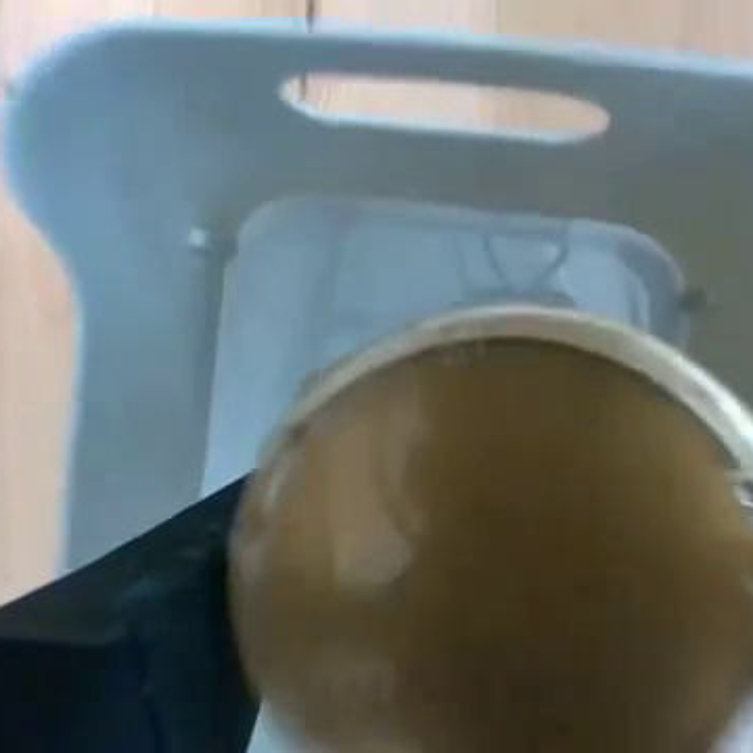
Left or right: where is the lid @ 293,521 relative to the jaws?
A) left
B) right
A)
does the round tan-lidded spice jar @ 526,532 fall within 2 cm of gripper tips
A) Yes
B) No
B)
